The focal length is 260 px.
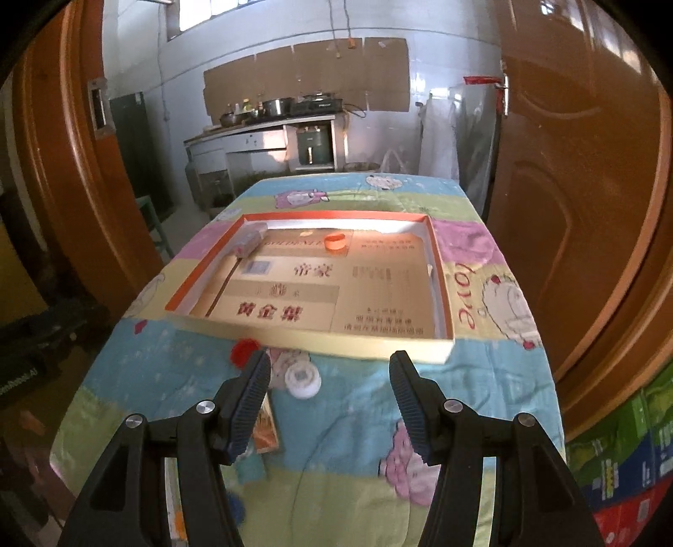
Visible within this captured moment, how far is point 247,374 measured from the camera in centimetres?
9.6

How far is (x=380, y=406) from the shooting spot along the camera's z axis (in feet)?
0.621

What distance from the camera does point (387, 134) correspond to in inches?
69.93

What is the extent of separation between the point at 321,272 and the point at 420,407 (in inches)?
9.73

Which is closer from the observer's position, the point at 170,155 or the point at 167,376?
the point at 167,376

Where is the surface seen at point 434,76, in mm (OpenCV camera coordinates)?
(793, -1632, 1381)

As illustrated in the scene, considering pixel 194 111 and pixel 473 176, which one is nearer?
pixel 473 176

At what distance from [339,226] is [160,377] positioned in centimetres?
32.0

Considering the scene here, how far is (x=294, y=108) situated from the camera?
4.466ft

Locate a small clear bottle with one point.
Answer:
(248, 240)

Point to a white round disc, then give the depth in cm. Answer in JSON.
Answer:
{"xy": [301, 381], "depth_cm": 20.1}

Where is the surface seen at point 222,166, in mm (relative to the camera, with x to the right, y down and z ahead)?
(-832, -929, 1702)

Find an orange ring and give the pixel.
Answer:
(335, 242)

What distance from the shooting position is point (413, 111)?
5.312 ft

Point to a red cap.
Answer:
(244, 352)

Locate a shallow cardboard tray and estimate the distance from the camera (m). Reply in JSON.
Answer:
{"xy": [320, 336], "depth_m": 0.213}

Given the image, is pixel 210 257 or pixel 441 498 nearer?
pixel 441 498

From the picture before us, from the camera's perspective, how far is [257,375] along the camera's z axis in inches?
3.90

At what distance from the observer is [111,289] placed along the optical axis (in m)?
0.280

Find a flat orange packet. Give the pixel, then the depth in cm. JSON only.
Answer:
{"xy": [266, 429], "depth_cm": 16.6}

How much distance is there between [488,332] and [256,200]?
521 mm

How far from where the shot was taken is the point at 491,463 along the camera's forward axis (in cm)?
13.6

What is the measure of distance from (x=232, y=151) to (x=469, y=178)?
1.629m
